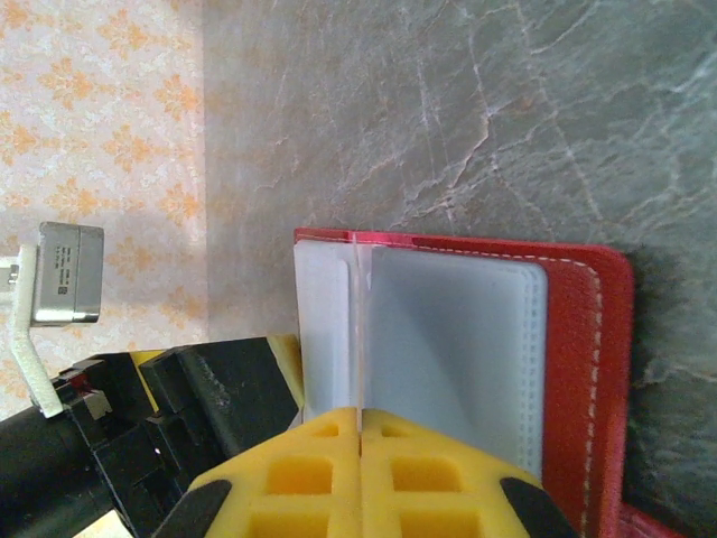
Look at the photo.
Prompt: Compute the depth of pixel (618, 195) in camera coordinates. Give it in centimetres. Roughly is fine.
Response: 7 cm.

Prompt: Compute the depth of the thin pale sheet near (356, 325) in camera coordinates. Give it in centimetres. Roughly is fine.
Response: 15 cm.

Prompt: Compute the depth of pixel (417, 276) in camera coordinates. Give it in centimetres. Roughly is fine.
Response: 11 cm.

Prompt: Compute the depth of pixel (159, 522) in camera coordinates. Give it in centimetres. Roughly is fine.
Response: 16 cm.

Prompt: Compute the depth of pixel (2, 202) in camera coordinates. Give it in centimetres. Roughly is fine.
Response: 52 cm.

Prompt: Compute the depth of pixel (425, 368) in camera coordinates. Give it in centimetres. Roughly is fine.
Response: 11 cm.

